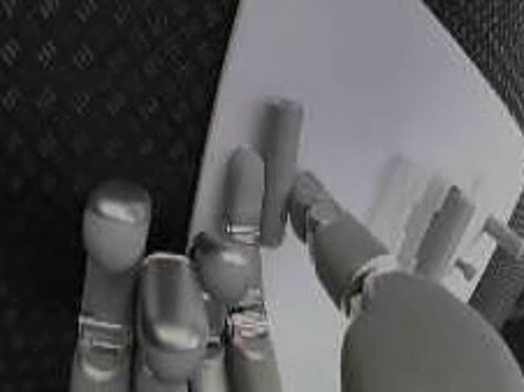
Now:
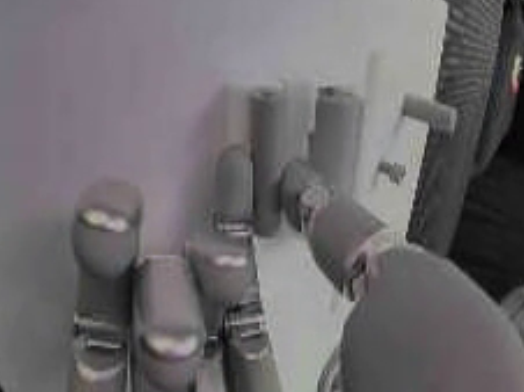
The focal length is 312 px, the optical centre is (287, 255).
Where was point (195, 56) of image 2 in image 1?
[394, 123]
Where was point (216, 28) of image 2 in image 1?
[409, 112]
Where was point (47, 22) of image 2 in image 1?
[336, 48]
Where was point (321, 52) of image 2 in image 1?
[452, 157]
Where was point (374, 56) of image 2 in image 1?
[479, 176]
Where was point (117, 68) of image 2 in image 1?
[356, 103]
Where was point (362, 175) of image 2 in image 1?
[446, 264]
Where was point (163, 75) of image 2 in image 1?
[375, 124]
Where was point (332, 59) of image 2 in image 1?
[457, 165]
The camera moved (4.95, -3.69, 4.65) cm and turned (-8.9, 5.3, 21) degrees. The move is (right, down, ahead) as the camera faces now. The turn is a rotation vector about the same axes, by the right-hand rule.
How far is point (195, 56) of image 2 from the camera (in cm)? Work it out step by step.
In image 1: (394, 123)
Lens distortion: too large to triangulate
Depth by eye ≈ 10.5 cm
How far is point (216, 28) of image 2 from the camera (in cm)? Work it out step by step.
In image 1: (409, 112)
Lens distortion: too large to triangulate
Depth by eye ≈ 10.6 cm
